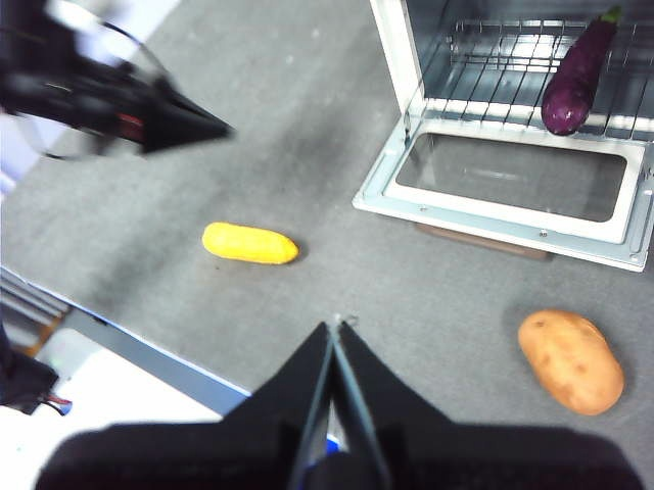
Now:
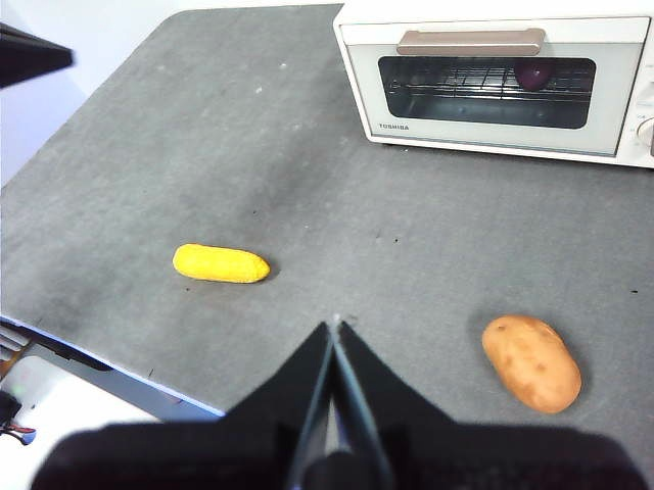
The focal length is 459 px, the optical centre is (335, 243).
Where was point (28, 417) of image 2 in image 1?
[64, 388]
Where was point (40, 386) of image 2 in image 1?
[75, 359]
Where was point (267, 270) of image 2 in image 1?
[295, 251]
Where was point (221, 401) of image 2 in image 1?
[248, 383]
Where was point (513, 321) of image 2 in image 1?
[553, 316]
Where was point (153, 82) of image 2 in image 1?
[183, 51]
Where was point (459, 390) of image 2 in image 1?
[491, 384]
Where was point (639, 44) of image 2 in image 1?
out of view
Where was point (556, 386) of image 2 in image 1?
[596, 388]
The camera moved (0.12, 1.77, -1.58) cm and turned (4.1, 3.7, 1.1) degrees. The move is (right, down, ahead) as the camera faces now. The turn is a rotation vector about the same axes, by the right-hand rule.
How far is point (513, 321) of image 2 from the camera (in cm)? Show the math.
Same point in image 1: (553, 316)
Lens distortion: small
Without the rotation = (553, 316) rotated by (-4.1, -3.7, -1.1) degrees = (522, 344)
Shift in y = 344 - 321 = 23 px
Pixels from centre = 344 - 243 = 101 px
Depth = (focal length × move down - pixels from centre × move ahead) / shift = (459 × 1.77 - 101 × (-1.58)) / 23 = (812.43 - (-159.58)) / 23 = 972.01 / 23 = 42.3 cm
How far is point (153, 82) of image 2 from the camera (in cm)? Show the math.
Same point in image 1: (183, 51)
Lens distortion: small
Without the rotation = (183, 51) rotated by (-4.1, -3.7, -1.1) degrees = (151, 88)
Shift in y = 88 - 82 = 6 px, too small to triangulate
Depth by eye ≈ 93.1 cm
